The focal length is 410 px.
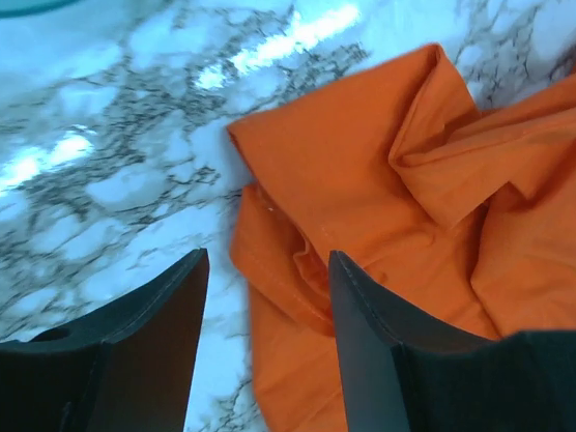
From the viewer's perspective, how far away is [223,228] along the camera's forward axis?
0.783 ft

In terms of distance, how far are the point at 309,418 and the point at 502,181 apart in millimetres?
190

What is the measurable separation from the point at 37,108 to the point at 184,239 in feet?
0.324

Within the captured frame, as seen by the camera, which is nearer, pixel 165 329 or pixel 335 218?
pixel 165 329

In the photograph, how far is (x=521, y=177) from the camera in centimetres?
25.0

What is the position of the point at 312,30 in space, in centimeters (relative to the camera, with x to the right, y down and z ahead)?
(1.4, -11.0, 23.7)

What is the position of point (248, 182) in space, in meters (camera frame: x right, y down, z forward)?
(-0.024, -0.020, 0.239)

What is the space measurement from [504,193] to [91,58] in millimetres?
261

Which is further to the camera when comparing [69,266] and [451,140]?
[451,140]

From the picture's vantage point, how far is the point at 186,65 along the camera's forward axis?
8.46 inches

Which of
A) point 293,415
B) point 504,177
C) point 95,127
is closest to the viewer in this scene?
point 95,127

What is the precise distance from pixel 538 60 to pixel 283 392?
30.6 centimetres

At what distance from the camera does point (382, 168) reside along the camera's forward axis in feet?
0.853

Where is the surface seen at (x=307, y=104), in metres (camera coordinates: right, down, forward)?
(0.011, -0.066, 0.239)

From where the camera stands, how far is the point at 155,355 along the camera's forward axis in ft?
0.296

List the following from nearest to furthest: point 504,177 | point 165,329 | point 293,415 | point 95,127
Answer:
point 165,329 < point 95,127 < point 504,177 < point 293,415

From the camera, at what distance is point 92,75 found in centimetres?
19.9

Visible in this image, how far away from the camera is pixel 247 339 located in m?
0.258

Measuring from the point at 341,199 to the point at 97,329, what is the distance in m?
0.186

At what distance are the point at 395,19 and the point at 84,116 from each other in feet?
0.639

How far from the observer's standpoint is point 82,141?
0.667ft

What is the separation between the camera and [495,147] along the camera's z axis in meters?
0.219
